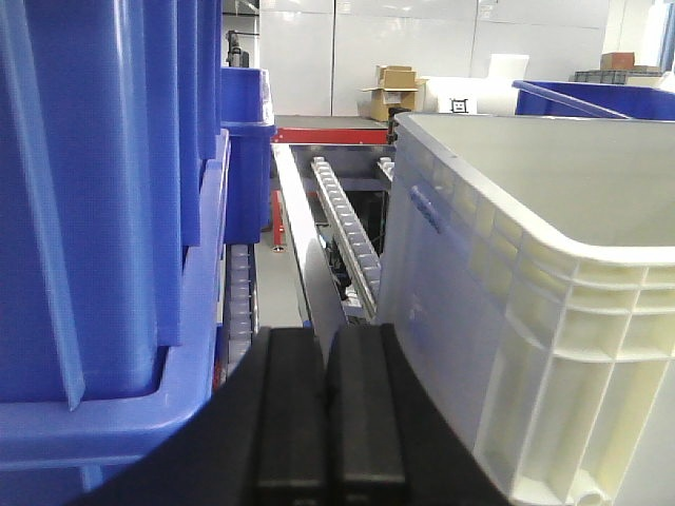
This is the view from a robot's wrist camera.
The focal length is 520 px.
Operator: Tell me the distance from the camera to point [528, 98].
[a] 0.637 m [b] 0.982 m [c] 0.414 m
Robot: b
Operator: What is the distance between the camera and point [352, 215]?
[a] 0.176 m [b] 0.296 m [c] 0.497 m [d] 0.837 m
Robot: d
Operator: Estimate how far point [528, 98] lies from point [572, 358] in the physical scene.
[a] 0.581 m [b] 0.398 m [c] 0.850 m [d] 0.272 m
Robot: c
Operator: I'd like to know which is nearer the camera: point [100, 54] or point [108, 329].
[a] point [108, 329] [b] point [100, 54]
Robot: b
